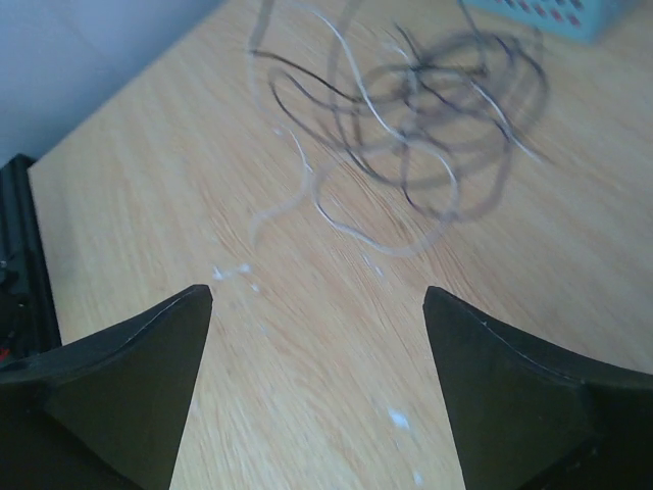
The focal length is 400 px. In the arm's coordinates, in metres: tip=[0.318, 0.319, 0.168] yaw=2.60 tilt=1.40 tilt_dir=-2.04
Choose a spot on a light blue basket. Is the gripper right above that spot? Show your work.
Light blue basket: pixel (576, 19)
Spot straight below the gripper: (409, 374)
Gap right in the image ≈ 0.166 m
Gap up in the image ≈ 0.248 m
Image right, in the arm's axes = (cos(yaw), sin(yaw)) = (cos(2.60), sin(2.60)) = (-0.857, 0.516)
Image up, in the arm's axes = (-sin(yaw), cos(yaw)) = (-0.516, -0.857)
Move = gap right · image right + gap up · image up = 0.166 · (-0.857, 0.516) + 0.248 · (-0.516, -0.857) = (-0.270, -0.127) m
Goal = tip + move = (0.318, 0.319) + (-0.270, -0.127) = (0.048, 0.192) m
Length of the move = √((-0.270)² + (-0.127)²) = 0.298 m
Lined up (within 0.02 m)? 0.298 ≥ 0.02, so no
